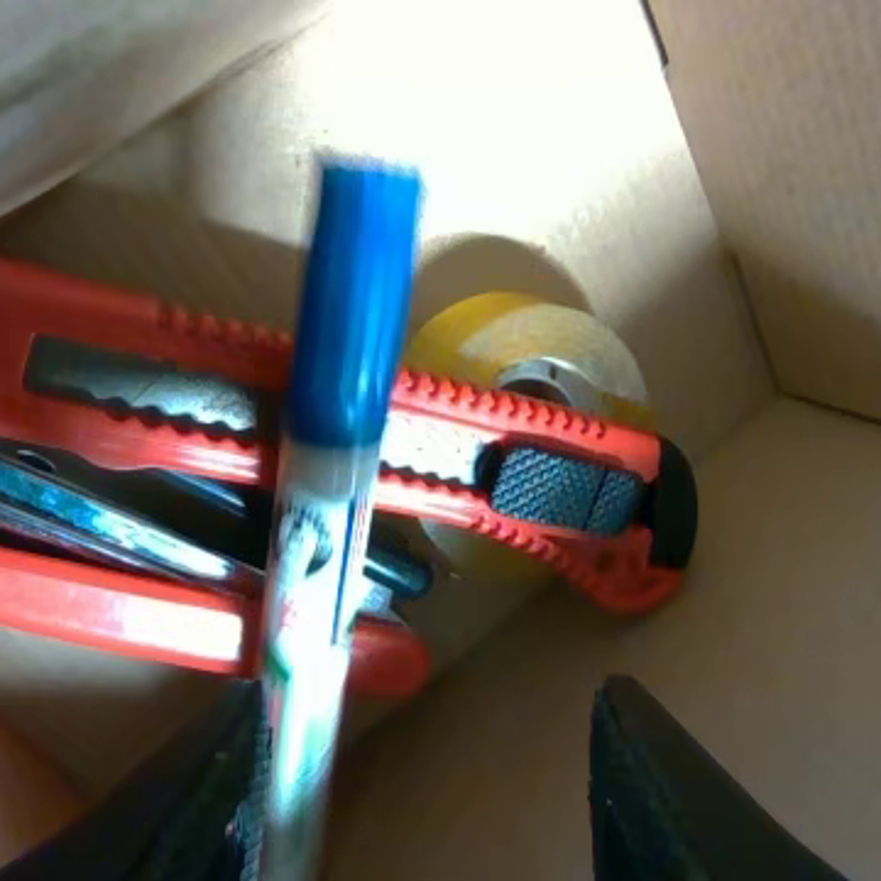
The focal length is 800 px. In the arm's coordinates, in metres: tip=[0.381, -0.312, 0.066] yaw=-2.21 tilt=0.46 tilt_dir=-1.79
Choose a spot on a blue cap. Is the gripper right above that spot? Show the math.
Blue cap: pixel (370, 194)
Spot straight below the gripper: (349, 639)
Error right in the picture ≈ 0.004 m
Error up in the picture ≈ 0.062 m
Picture right, in the arm's axes = (cos(yaw), sin(yaw)) = (cos(-2.21), sin(-2.21)) = (-0.597, -0.803)
Picture up, in the arm's axes = (-sin(yaw), cos(yaw)) = (0.803, -0.597)
Move = error right · picture right + error up · picture up = 0.004 · (-0.597, -0.803) + 0.062 · (0.803, -0.597) = (0.047, -0.040) m
Target = tip + move = (0.381, -0.312) + (0.047, -0.040) = (0.428, -0.352) m
Distance to move = √(0.047² + (-0.040)²) = 0.062 m
Lined up (within 0.02 m)? 0.062 ≥ 0.02, so no
